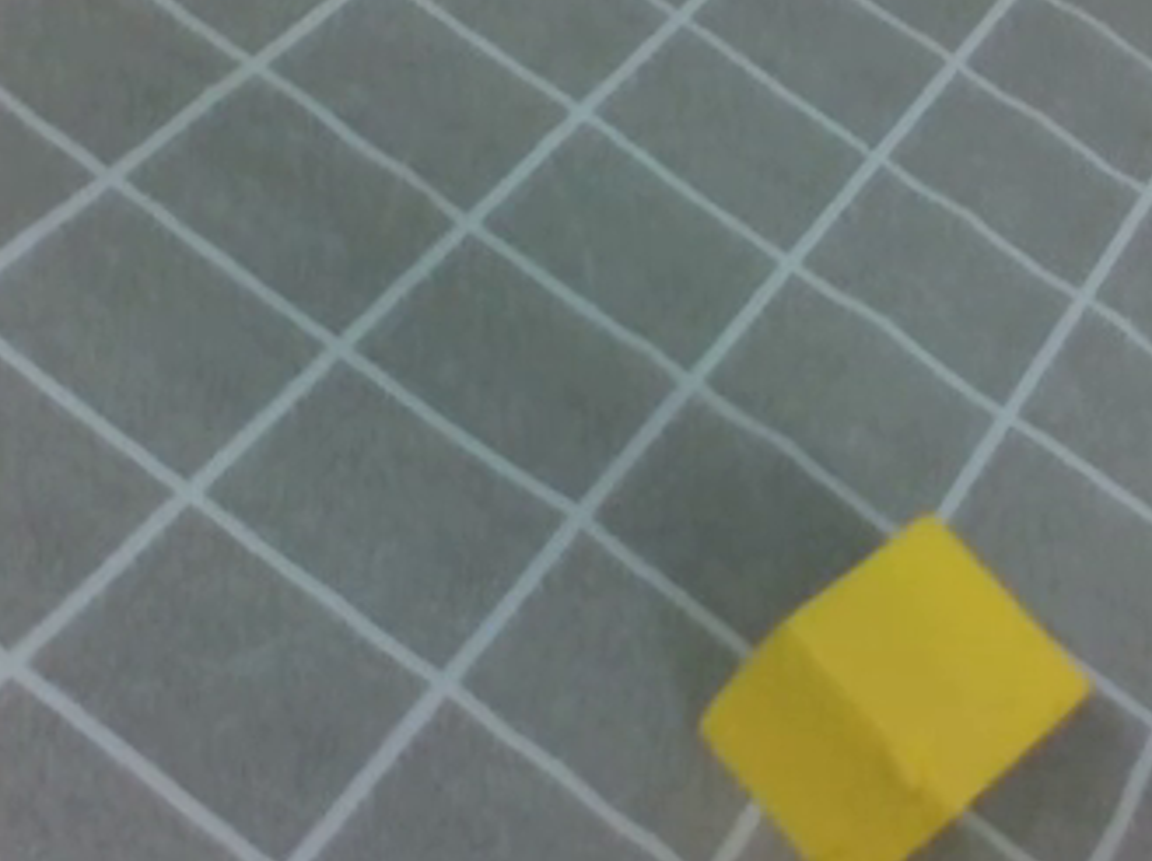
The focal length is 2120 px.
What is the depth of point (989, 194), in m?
0.416
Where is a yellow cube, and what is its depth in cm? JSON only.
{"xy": [894, 698], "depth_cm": 29.2}
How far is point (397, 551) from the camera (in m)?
0.322
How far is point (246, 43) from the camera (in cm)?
37.6
